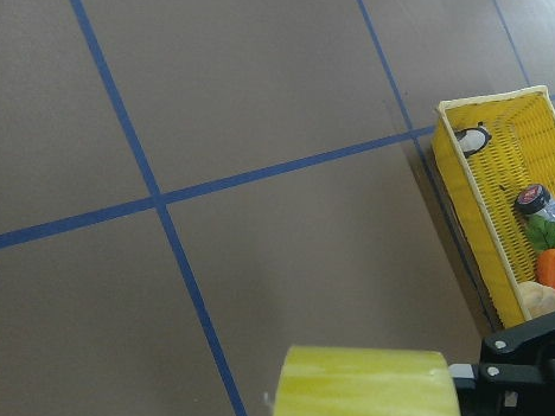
is the camera less than 30 cm away from the point at (68, 238)
True or false? False.
How far off is the point at (206, 203) from whoever took this picture? I need it in centimetres. 51.4 cm.
Estimate the camera's range to the point at (82, 225). I need it in centimetres. 44.0 cm.
For my depth test, please say which of the point at (7, 12) and the point at (312, 142) is the farther object. The point at (312, 142).
